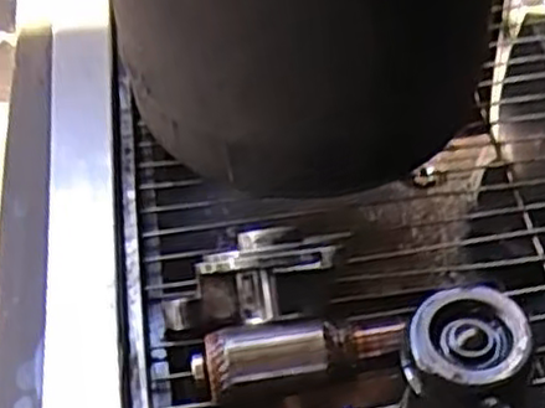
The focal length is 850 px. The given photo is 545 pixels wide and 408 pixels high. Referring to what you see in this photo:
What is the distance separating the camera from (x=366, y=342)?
1.745 ft

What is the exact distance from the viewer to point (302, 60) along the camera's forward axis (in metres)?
0.553

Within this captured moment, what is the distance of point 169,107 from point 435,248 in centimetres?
21.9

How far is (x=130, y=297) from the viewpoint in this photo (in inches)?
23.71

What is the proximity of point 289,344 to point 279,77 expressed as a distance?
0.570 ft

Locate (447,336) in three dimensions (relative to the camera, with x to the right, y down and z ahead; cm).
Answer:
(9.4, 7.2, 44.8)

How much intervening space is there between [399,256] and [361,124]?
99mm

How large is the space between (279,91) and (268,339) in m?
0.164

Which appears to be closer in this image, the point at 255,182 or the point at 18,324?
the point at 18,324

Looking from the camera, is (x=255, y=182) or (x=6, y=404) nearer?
(x=6, y=404)

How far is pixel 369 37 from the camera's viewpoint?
552 millimetres

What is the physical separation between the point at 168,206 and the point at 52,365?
0.565 feet

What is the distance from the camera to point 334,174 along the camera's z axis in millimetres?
649

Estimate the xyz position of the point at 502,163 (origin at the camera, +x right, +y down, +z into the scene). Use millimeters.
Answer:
(186, -34, 680)

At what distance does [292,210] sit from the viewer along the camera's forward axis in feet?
2.147

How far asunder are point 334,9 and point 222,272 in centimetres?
17.5

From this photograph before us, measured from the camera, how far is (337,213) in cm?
65.1

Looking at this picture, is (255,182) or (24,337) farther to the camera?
(255,182)

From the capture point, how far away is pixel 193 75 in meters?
0.591

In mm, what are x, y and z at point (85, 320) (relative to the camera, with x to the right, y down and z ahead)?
(-155, 97, 716)

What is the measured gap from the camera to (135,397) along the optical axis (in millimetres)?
553
